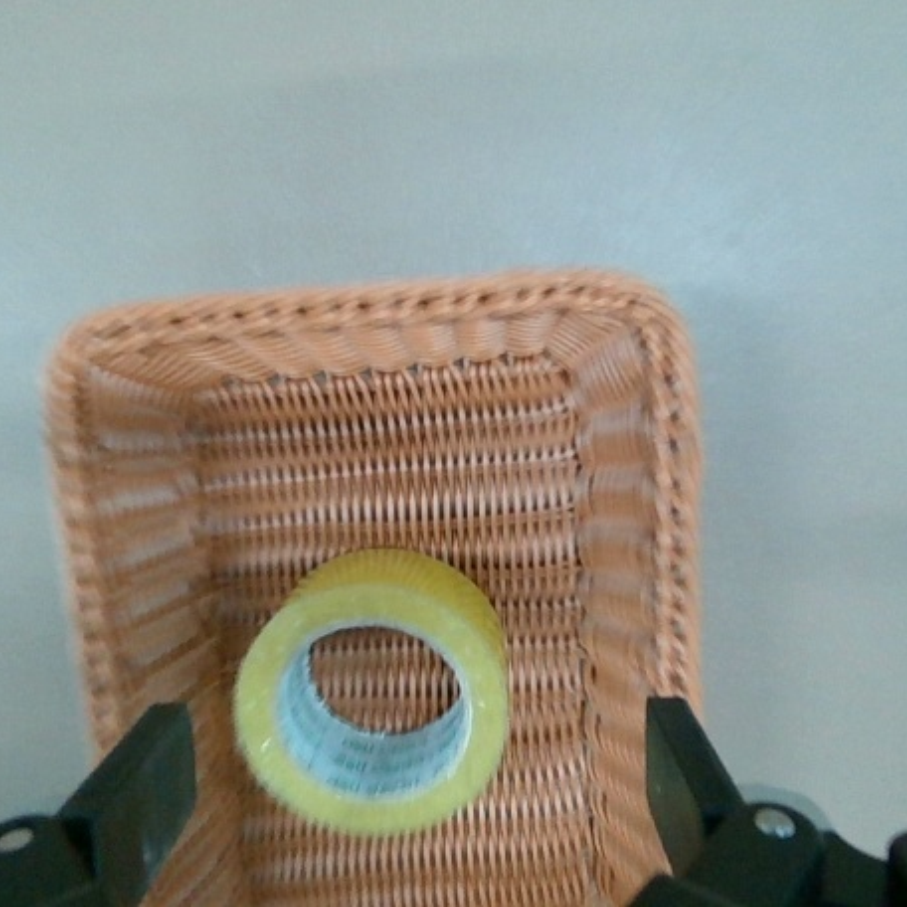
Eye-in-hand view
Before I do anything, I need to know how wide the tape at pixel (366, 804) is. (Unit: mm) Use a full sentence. Edge to edge, the tape at pixel (366, 804) spans 111 mm.
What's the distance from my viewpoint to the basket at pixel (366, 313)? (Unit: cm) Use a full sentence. The basket at pixel (366, 313) lies at roughly 28.2 cm from the camera.
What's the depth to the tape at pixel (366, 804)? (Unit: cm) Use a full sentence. The distance between the lens and the tape at pixel (366, 804) is 32.1 cm.
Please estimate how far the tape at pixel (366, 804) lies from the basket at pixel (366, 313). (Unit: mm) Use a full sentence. The 3D distance between the tape at pixel (366, 804) and the basket at pixel (366, 313) comes to 204 mm.
